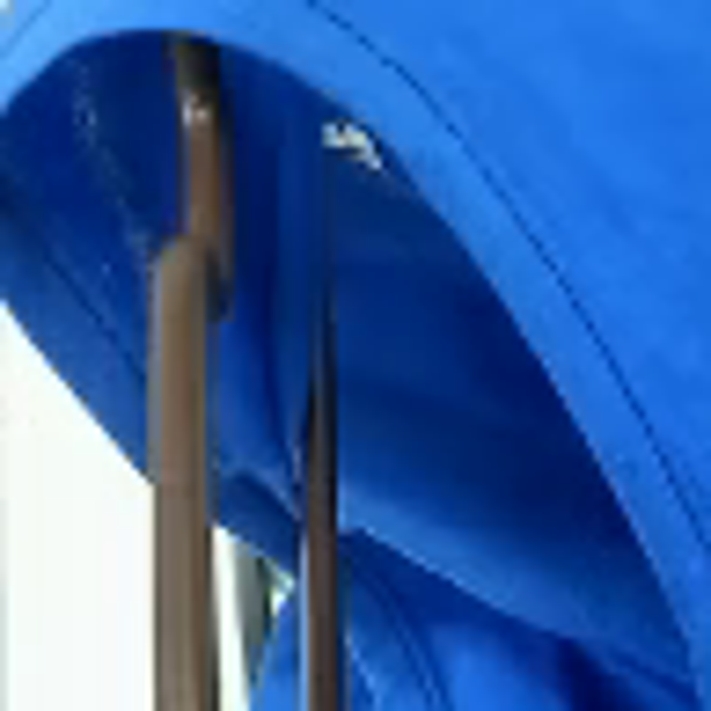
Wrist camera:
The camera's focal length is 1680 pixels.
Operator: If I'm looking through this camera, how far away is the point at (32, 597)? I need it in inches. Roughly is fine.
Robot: 19
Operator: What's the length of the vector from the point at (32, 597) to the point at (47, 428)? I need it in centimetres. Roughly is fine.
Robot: 6
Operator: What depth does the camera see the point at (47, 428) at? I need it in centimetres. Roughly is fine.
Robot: 52
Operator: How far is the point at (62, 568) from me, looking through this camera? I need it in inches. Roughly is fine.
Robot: 19
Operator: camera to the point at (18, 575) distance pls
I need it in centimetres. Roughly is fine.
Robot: 49
